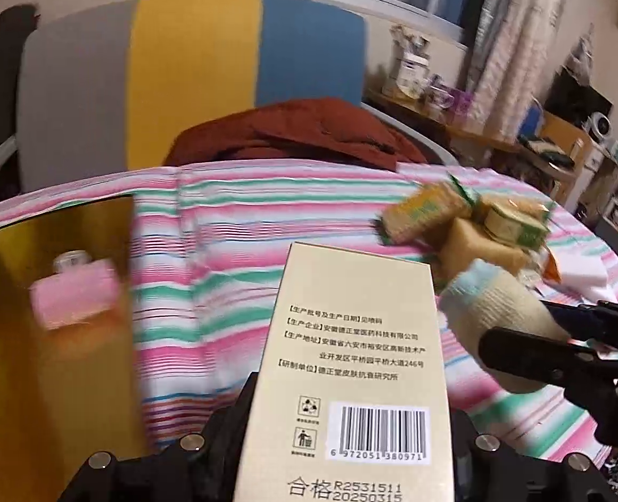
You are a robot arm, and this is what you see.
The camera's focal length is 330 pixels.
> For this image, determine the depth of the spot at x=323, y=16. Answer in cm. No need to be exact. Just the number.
87
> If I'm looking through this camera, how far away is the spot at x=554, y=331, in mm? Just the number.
111
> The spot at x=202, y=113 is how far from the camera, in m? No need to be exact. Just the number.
0.85
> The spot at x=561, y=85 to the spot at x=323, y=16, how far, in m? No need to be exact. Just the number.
1.98
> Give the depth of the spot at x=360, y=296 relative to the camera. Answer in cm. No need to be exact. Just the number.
10
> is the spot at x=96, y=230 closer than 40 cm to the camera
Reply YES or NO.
YES
